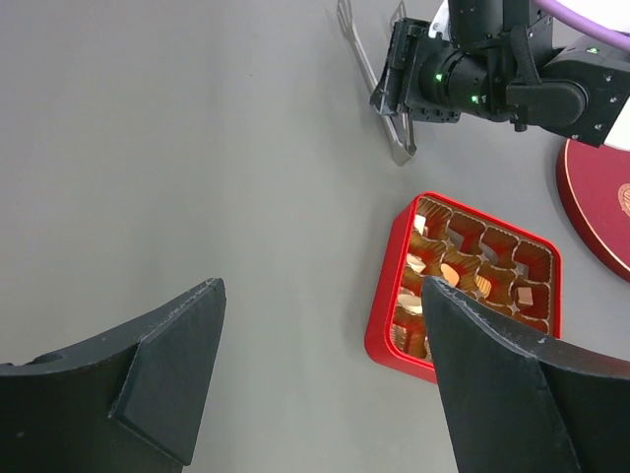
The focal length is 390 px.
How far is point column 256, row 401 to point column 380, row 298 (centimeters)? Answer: approx 15.6 cm
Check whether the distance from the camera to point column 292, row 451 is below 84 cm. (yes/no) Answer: yes
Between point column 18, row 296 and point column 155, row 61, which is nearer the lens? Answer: Point column 18, row 296, it seems.
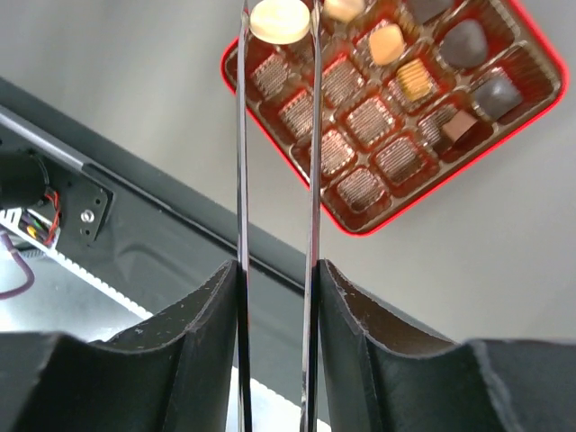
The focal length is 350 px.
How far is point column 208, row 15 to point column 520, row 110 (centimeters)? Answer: approx 27.3 cm
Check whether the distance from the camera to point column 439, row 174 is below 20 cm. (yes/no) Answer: no
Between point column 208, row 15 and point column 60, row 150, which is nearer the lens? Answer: Point column 208, row 15, it seems.
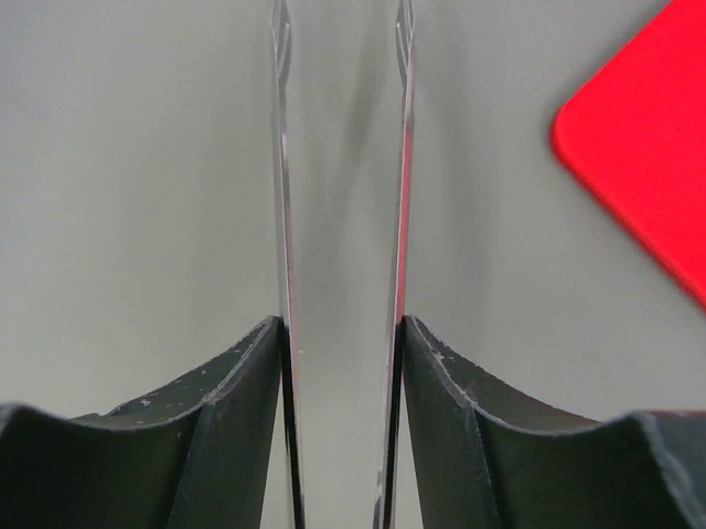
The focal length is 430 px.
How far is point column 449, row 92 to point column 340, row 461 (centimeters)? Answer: approx 20.2 cm
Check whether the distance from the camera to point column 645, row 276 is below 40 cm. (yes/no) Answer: yes
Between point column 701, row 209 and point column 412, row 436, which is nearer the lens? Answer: Point column 412, row 436, it seems.
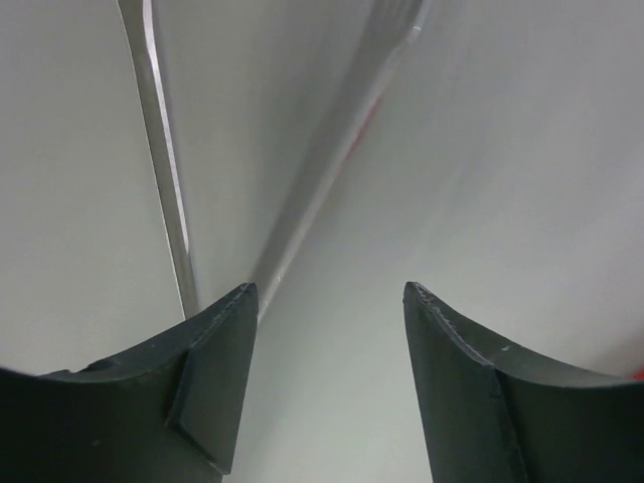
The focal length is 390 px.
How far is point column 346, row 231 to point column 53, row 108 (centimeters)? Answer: approx 16.6 cm
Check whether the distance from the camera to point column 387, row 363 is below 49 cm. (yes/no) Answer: yes
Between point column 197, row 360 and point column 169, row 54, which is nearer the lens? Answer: Point column 197, row 360, it seems.
